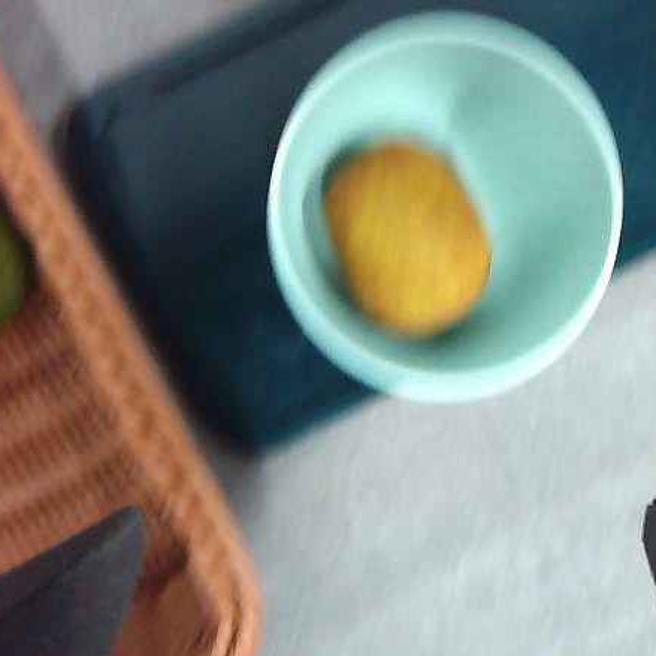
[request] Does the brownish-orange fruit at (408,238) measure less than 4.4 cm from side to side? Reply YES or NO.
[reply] NO
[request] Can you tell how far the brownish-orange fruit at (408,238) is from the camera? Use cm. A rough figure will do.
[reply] 24 cm
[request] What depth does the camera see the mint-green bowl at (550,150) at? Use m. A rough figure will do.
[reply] 0.26 m
